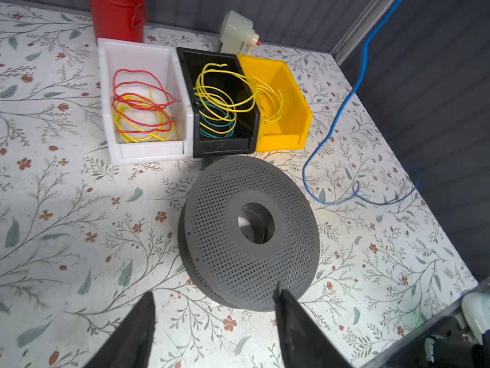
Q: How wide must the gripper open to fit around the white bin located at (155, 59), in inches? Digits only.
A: 4.8
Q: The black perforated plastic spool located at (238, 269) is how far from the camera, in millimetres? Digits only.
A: 249
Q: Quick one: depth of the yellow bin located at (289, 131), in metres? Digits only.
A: 0.448
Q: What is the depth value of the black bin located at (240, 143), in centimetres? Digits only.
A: 36.7
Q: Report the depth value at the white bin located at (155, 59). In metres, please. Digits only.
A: 0.354
